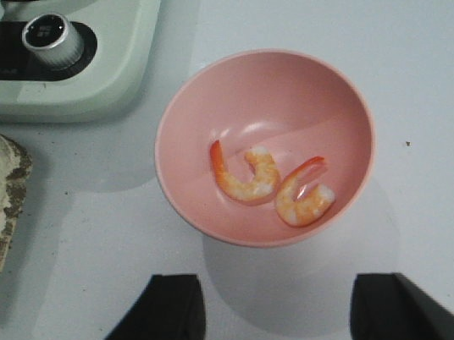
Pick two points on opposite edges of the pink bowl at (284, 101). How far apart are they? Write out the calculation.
Actual span ≈ 13.5 cm
Opposite edges: (155, 148), (373, 148)
Apparent span = 373 − 155 = 218 px
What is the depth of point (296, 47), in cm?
35.6
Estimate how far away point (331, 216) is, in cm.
24.6
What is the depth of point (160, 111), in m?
0.34
